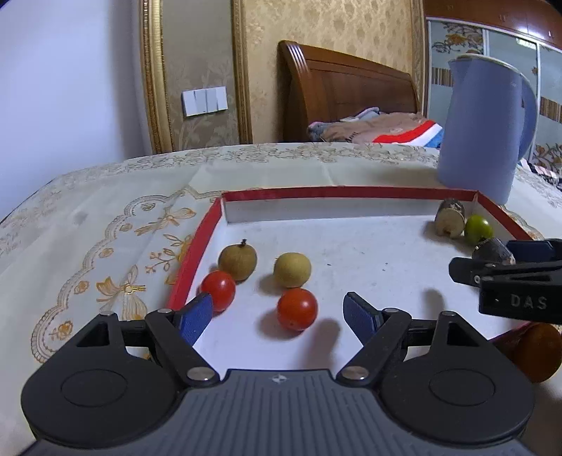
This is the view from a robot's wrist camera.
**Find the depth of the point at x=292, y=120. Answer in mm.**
1122 mm.

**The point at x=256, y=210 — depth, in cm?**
26.4 cm.

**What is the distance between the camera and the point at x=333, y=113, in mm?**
1198 mm.

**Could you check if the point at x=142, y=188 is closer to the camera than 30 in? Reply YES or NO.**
YES.

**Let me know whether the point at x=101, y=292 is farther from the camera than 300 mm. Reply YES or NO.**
NO.

